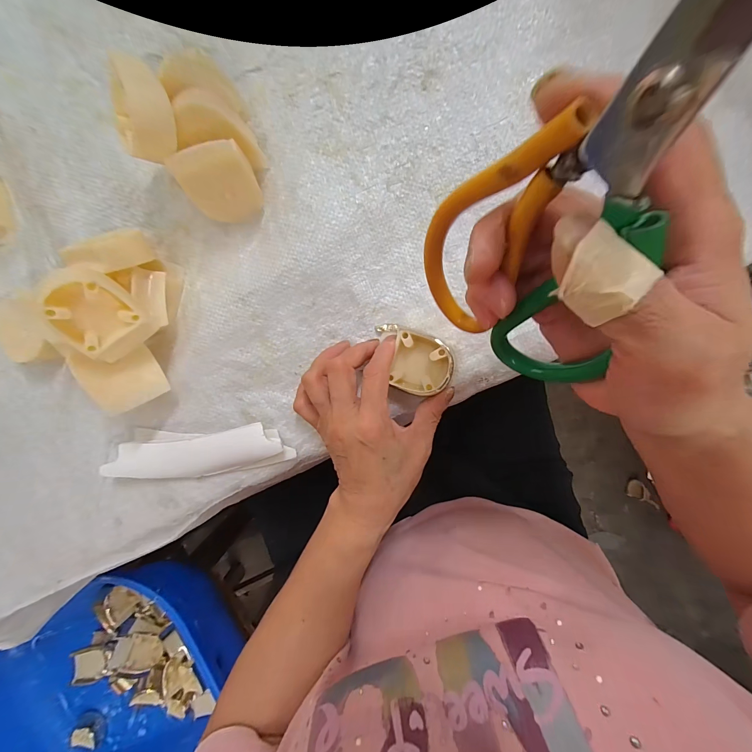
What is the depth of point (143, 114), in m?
0.191
